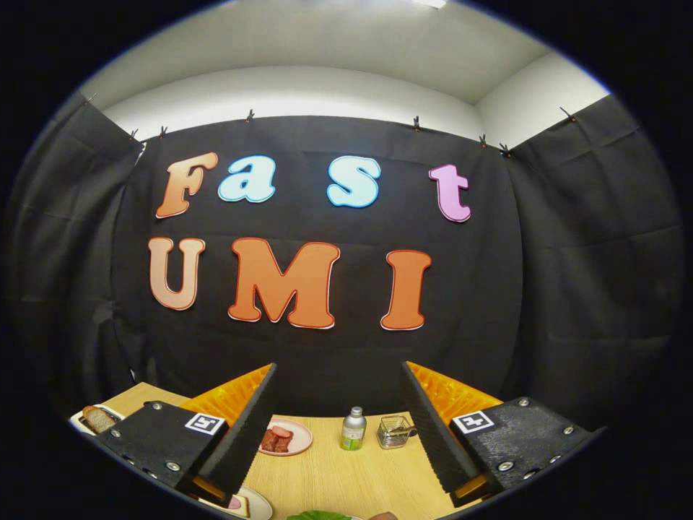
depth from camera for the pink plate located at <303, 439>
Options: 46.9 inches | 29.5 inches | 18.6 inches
18.6 inches
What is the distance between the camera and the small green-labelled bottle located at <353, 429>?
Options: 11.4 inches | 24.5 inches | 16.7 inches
16.7 inches
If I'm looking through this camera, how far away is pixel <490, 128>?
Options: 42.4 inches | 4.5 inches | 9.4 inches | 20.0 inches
42.4 inches
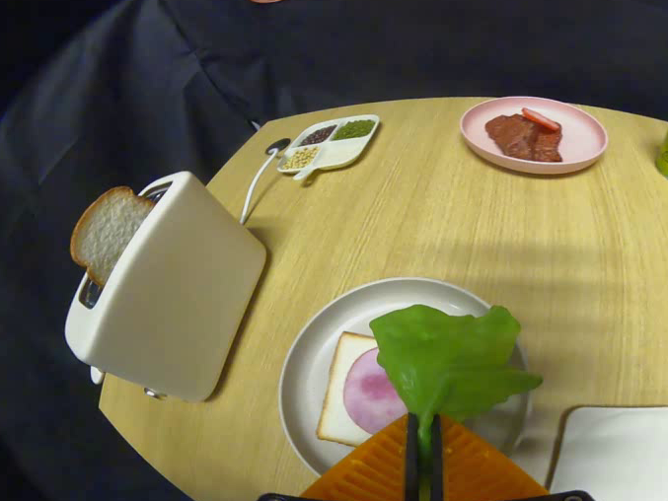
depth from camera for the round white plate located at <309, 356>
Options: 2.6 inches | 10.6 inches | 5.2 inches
10.6 inches
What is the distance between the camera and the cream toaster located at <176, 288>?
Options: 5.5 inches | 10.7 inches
10.7 inches
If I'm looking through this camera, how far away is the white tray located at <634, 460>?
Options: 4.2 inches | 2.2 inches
4.2 inches
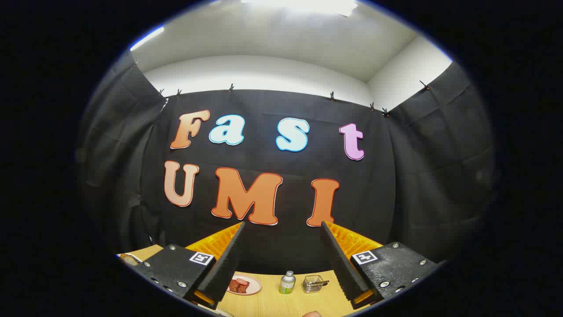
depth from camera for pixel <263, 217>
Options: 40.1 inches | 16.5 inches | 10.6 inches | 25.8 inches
25.8 inches
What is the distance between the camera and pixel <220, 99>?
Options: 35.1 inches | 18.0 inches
35.1 inches
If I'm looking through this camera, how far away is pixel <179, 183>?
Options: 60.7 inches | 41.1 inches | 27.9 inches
27.9 inches
